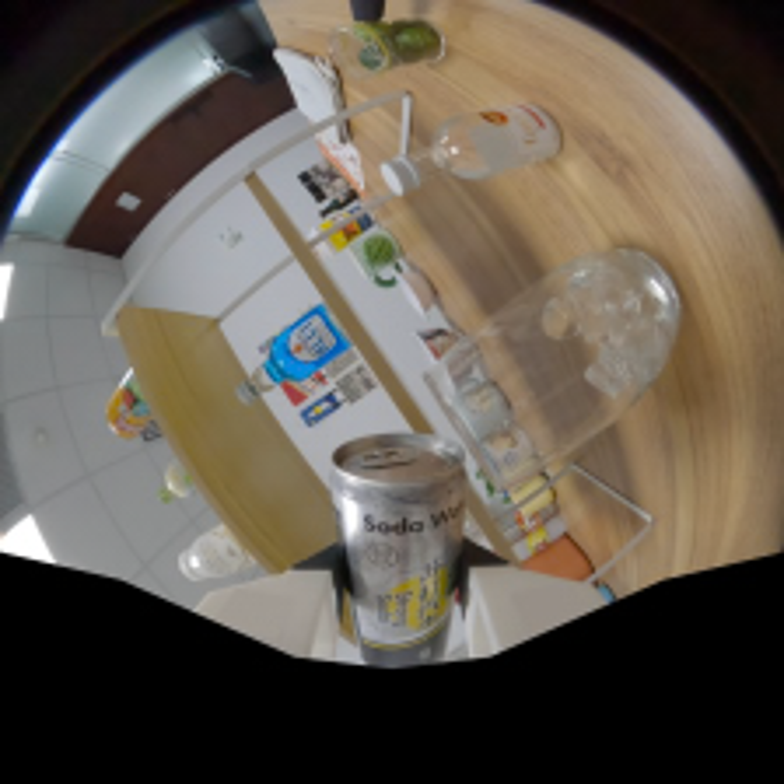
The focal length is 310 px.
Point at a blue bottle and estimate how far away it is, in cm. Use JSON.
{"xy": [313, 337], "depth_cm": 19.7}
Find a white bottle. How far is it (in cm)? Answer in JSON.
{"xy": [477, 145], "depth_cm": 9.4}
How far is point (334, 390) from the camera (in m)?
2.051
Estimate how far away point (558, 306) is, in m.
0.097
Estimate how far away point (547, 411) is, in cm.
9.2
